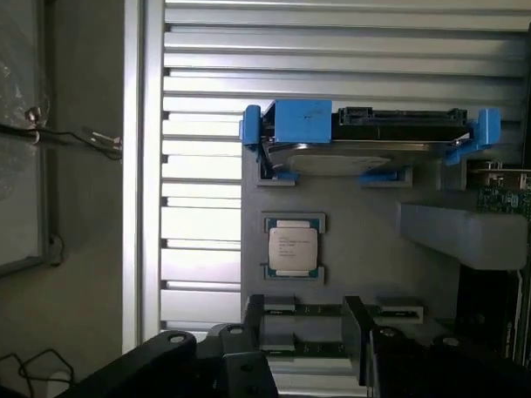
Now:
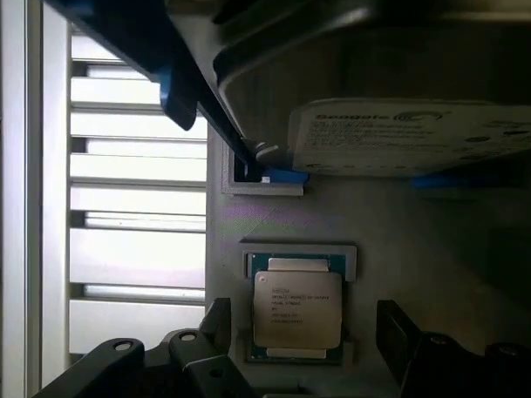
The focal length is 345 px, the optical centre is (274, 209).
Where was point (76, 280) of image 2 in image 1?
[164, 237]
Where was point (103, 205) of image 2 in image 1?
[180, 193]
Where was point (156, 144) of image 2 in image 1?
[211, 158]
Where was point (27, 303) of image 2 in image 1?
[136, 251]
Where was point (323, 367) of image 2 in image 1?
[307, 281]
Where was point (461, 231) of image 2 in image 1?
[384, 205]
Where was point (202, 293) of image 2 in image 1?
[238, 243]
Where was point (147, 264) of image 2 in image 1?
[206, 227]
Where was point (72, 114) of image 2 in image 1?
[163, 141]
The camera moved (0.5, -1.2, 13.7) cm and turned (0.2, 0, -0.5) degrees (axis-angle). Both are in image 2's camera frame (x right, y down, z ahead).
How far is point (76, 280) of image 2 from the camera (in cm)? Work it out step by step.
In image 1: (164, 237)
Lens distortion: small
Without the rotation = (164, 237) rotated by (-0.2, 0, 0.5) degrees = (164, 237)
Parallax in x = 164 − 76 = 88 px
Pixels from centre = 164 − 274 = -110 px
Depth = (focal length × move right − pixels from centre × move ahead) / parallax = (345 × 0.5 − (-110) × 13.7) / 88 = (172.5 − (-1507)) / 88 = 1679.5 / 88 = 19.1 cm
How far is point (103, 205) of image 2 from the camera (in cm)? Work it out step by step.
In image 1: (180, 193)
Lens distortion: small
Without the rotation = (180, 193) rotated by (-0.2, 0, 0.5) degrees = (180, 193)
Parallax in x = 180 − 103 = 77 px
Pixels from centre = 180 − 274 = -94 px
Depth = (focal length × move right − pixels from centre × move ahead) / parallax = (345 × 0.5 − (-94) × 13.7) / 77 = (172.5 − (-1287.8)) / 77 = 1460.3 / 77 = 19.0 cm
